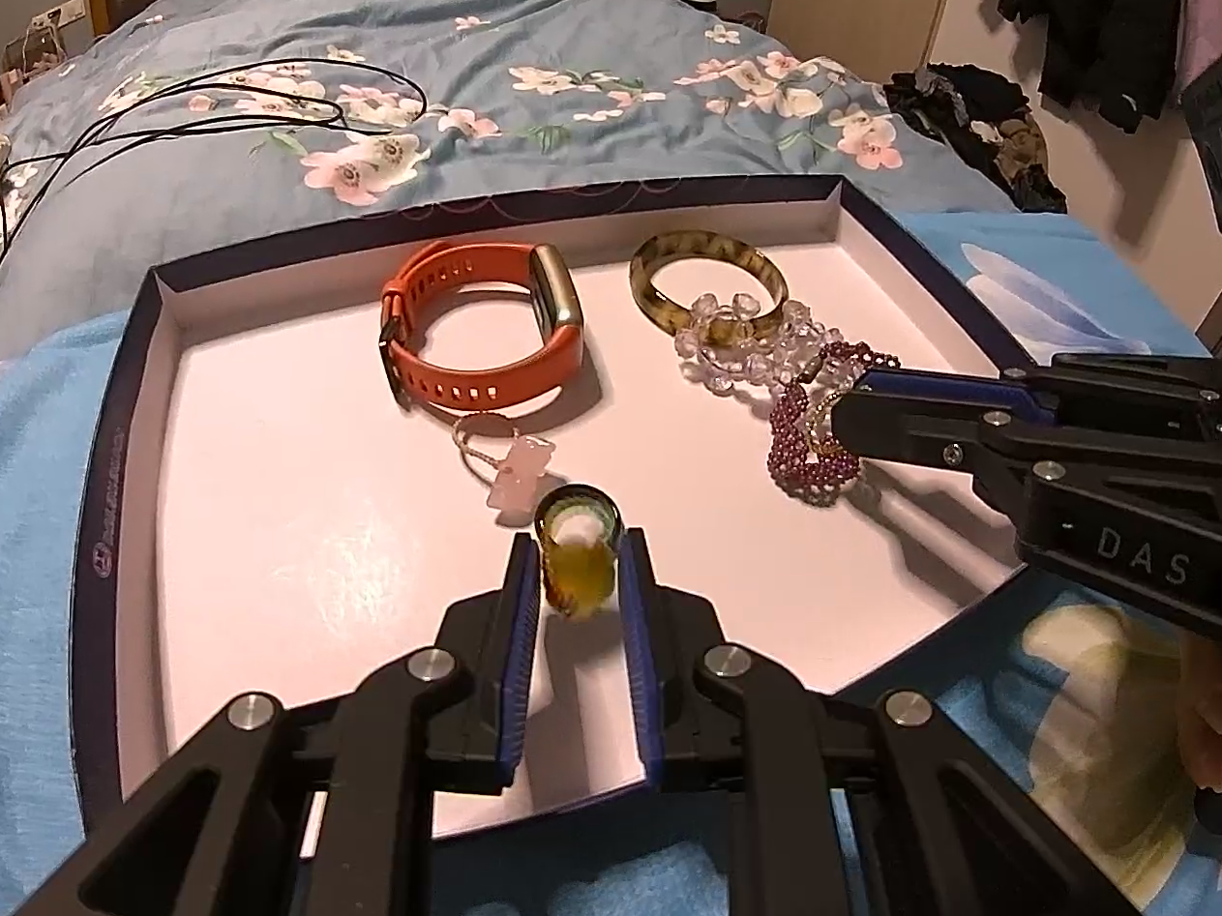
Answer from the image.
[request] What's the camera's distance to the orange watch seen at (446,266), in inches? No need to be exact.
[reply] 8
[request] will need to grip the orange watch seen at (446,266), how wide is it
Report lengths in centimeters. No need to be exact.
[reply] 6
